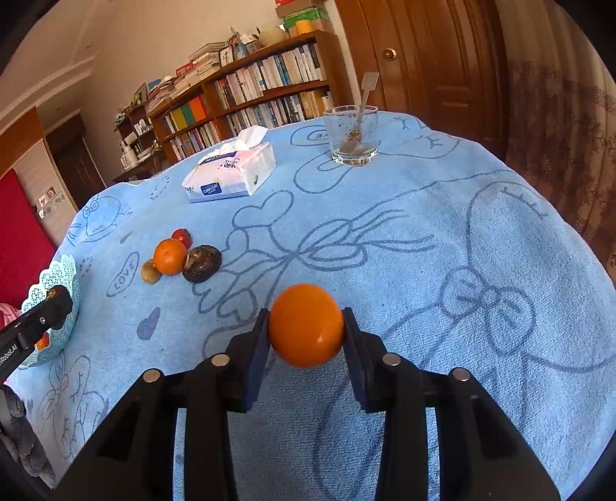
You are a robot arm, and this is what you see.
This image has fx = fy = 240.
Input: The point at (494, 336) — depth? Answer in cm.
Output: 10.1 cm
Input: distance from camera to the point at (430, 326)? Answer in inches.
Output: 4.9 in
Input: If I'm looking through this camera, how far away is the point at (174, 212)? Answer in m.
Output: 0.343 m
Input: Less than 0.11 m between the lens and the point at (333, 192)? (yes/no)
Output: No
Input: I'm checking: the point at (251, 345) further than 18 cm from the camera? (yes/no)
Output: No
